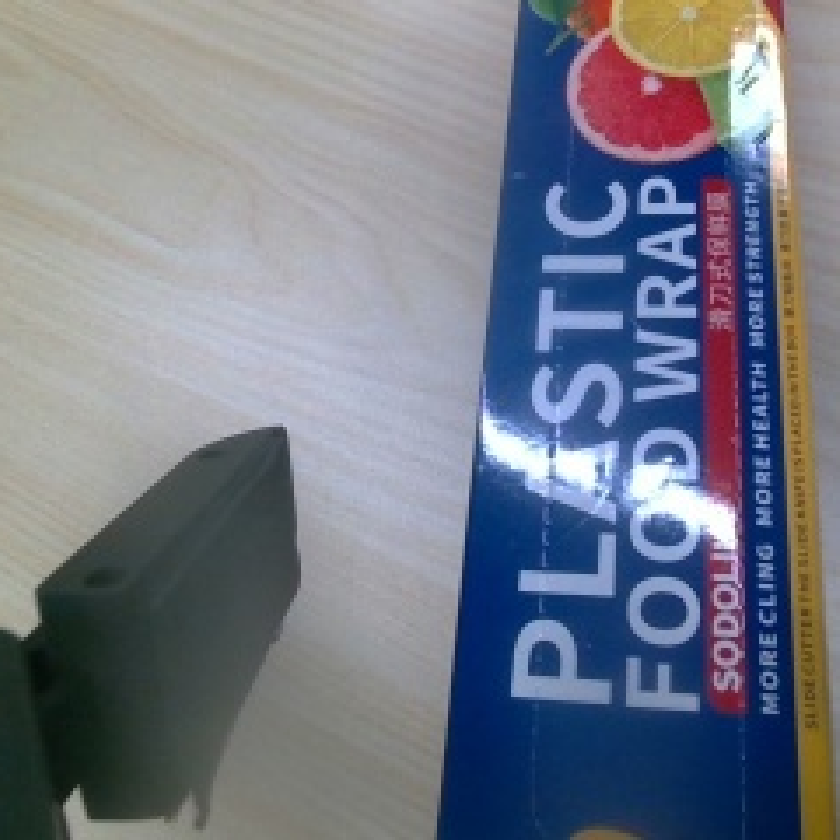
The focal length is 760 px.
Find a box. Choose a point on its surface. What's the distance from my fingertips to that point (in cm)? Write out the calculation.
Where the fingertips would meet: pixel (587, 463), depth ≈ 11.2 cm
Box: pixel (638, 729), depth ≈ 9.8 cm
Ahead = object depth - fingertip depth = 9.8 - 11.2 = -1.4 cm
Right of the fingertips ≈ 0.5 cm
Down from the fingertips ≈ 3.3 cm
Distance = √(ahead² + right² + down²) = √((-1.4)² + 0.5² + 3.3²) = 3.6 cm
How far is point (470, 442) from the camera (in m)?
0.172
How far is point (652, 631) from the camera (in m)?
0.102
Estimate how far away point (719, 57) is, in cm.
13.5
